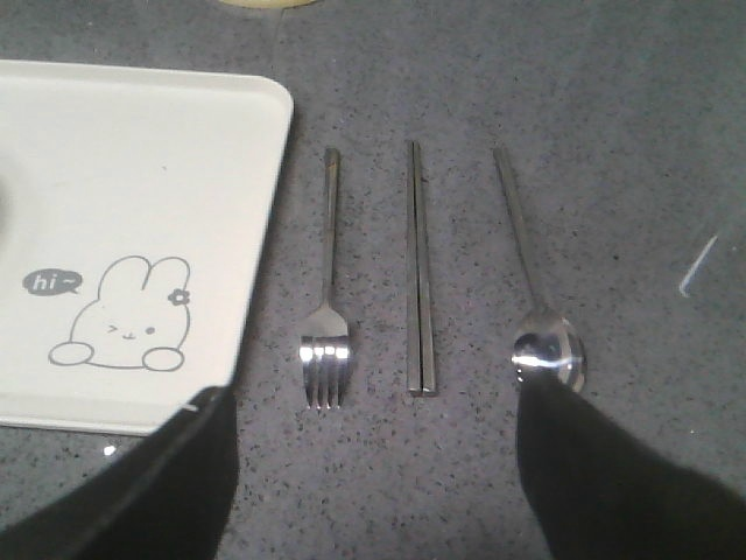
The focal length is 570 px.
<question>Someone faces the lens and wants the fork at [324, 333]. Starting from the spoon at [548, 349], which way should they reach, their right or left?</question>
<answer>right</answer>
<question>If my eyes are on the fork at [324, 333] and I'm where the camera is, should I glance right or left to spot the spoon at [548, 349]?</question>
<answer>right</answer>
